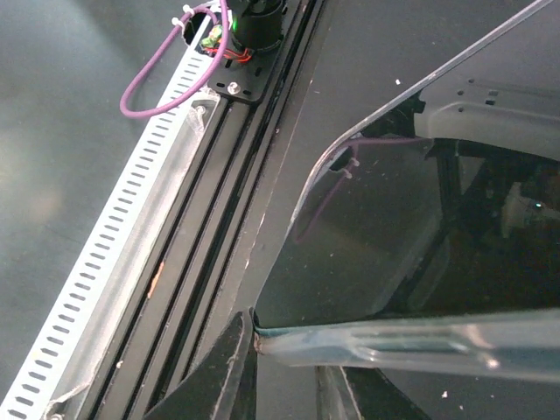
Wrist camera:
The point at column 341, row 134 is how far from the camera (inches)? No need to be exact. 17 inches
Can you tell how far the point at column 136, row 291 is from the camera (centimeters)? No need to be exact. 35 centimeters
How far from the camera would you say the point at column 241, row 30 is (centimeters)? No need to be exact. 40 centimeters
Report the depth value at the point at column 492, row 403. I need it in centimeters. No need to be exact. 32 centimeters
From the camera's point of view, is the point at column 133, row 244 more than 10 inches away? yes
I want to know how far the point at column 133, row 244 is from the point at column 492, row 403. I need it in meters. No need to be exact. 0.39 meters
